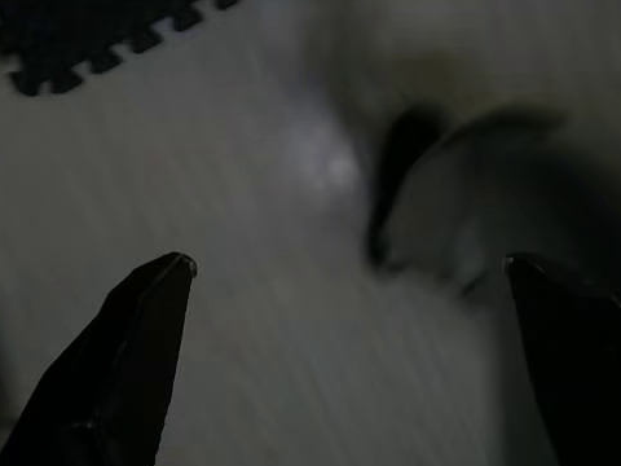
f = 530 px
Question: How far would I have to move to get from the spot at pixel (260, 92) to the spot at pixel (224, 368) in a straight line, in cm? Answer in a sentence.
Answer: The distance of the spot at pixel (260, 92) from the spot at pixel (224, 368) is about 36.1 centimetres.

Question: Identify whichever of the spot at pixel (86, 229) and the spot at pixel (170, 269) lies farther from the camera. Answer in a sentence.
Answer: Of the pair the spot at pixel (86, 229) and the spot at pixel (170, 269), the one farther out is the spot at pixel (86, 229).

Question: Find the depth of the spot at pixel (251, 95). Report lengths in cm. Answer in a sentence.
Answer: The scene depth at the spot at pixel (251, 95) is 61.4 centimetres.

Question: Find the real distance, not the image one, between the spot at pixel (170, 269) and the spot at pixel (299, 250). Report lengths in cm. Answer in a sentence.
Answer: The Euclidean distance from the spot at pixel (170, 269) to the spot at pixel (299, 250) measures 55.8 centimetres.

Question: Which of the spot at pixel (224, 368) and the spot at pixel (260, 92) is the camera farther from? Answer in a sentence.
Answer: Of the pair the spot at pixel (224, 368) and the spot at pixel (260, 92), the one farther out is the spot at pixel (224, 368).

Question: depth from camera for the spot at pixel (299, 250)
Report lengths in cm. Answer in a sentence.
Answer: The camera's distance to the spot at pixel (299, 250) comes out to 65.6 centimetres.

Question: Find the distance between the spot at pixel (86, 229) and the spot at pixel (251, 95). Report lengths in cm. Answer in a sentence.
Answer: The spot at pixel (251, 95) lies at a distance from the spot at pixel (86, 229) of about 28.3 centimetres.

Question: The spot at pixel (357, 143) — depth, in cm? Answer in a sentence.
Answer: The z-distance from the camera to the spot at pixel (357, 143) is 61.9 centimetres.

